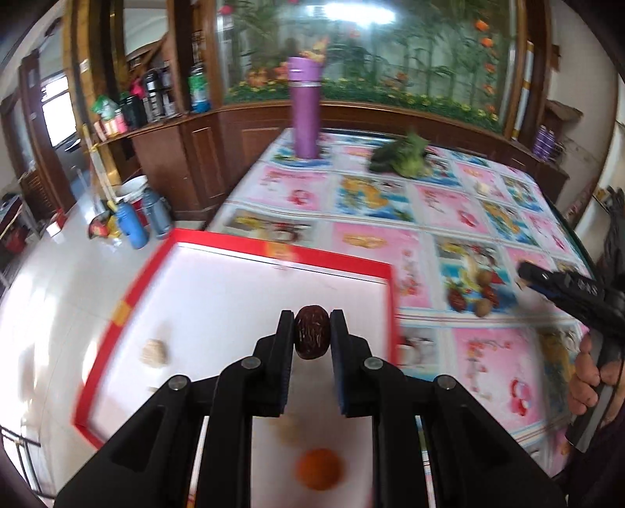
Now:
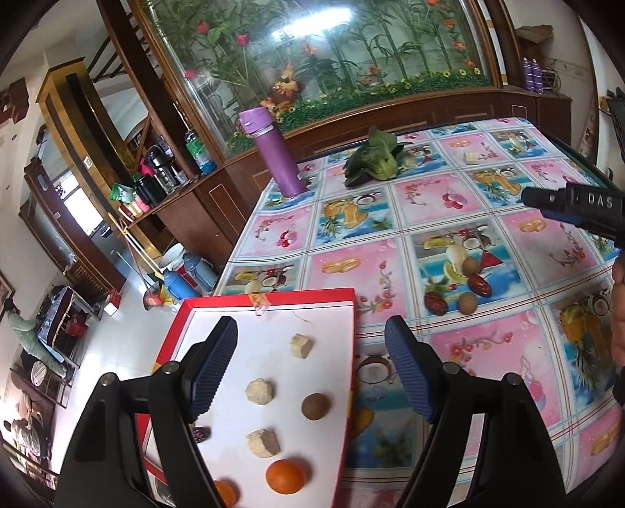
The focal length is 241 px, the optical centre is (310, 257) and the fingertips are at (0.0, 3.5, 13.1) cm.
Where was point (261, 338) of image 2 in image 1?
[275, 295]
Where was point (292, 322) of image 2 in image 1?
[315, 285]
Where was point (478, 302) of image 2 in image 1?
[490, 310]
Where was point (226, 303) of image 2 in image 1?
[230, 245]
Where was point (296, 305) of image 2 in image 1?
[325, 269]
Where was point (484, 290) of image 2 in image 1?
[494, 301]
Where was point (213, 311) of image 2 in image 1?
[208, 252]
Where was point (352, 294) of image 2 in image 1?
[389, 272]
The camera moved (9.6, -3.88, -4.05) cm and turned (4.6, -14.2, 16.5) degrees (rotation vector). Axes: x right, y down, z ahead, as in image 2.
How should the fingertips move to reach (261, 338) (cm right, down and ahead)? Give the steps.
In image 1: (275, 295)
Lens distortion: small
With the camera's turn undone = (275, 295) rotated by (-4.6, 14.2, -16.5) degrees = (349, 315)
Shift in x = 349 - 261 = 88 px
Pixels from centre = 349 - 310 = 39 px
Depth = (focal length * move right - pixels from centre * move ahead) / shift = (241 * 9.6 - 39 * (-4.05)) / 88 = (2313.6 - (-157.95)) / 88 = 2471.55 / 88 = 28.1 cm
Right of the camera ~ -6.0 cm
Down from the camera ~ 10.0 cm
From the fingertips = (right, down, depth) - fingertips = (-6.0, 10.0, 28.1) - (0.0, 3.5, 13.1) = (-6.0, 6.5, 15.0) cm
If I closed now, would that point be between the fingertips? no
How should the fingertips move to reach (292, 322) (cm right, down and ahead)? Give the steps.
In image 1: (315, 285)
Lens distortion: small
With the camera's turn undone = (315, 285) rotated by (-4.6, 14.2, -16.5) degrees = (387, 295)
Shift in x = 387 - 292 = 95 px
Pixels from centre = 387 - 310 = 77 px
Depth = (focal length * move right - pixels from centre * move ahead) / shift = (241 * 9.6 - 77 * (-4.05)) / 95 = (2313.6 - (-311.85)) / 95 = 2625.45 / 95 = 27.6 cm
Right of the camera ~ -2.1 cm
Down from the camera ~ 7.6 cm
From the fingertips = (right, down, depth) - fingertips = (-2.1, 7.6, 27.6) - (0.0, 3.5, 13.1) = (-2.1, 4.1, 14.5) cm
If I closed now, would that point be between the fingertips? no
